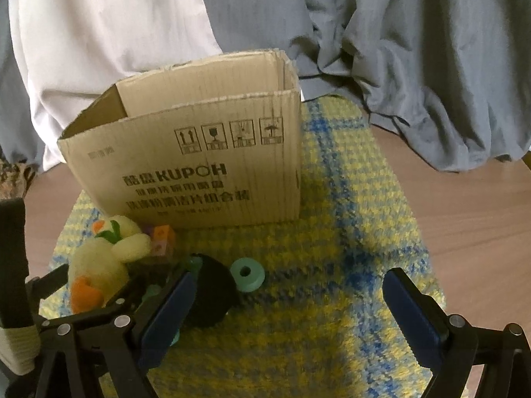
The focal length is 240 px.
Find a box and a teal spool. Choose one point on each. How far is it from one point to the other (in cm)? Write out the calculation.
Box: at (192, 154), depth ≈ 17.7 cm
Teal spool: at (248, 274), depth ≈ 21.9 cm
Gap across the image ≈ 11.4 cm
Depth gap = 21.9 - 17.7 = 4.2 cm
Straight-line distance = √(gap across the image² + depth gap²) = √(11.4² + 4.2²) = 12.1 cm
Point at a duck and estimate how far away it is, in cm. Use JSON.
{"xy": [99, 262], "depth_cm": 14.2}
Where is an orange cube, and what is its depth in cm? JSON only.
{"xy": [163, 237], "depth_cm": 23.2}
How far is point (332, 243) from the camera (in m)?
0.24
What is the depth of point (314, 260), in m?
0.23
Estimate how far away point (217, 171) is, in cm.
19.4
